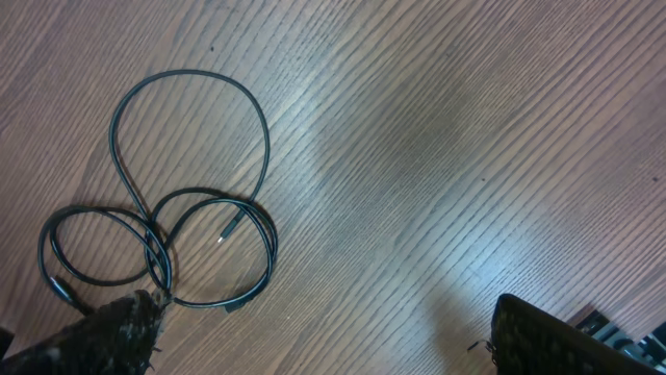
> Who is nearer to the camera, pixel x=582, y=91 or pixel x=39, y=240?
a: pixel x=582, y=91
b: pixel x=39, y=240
a
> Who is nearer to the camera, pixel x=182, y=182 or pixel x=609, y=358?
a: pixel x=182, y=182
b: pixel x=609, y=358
b
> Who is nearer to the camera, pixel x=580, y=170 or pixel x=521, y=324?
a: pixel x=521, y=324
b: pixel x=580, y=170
a
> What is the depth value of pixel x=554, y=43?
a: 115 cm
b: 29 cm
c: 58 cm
b
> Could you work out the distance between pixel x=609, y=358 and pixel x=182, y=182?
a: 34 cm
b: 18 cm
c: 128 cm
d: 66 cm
a
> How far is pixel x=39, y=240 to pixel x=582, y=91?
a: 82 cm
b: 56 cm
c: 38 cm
b
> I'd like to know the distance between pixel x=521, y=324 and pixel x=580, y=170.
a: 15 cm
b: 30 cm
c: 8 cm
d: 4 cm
b
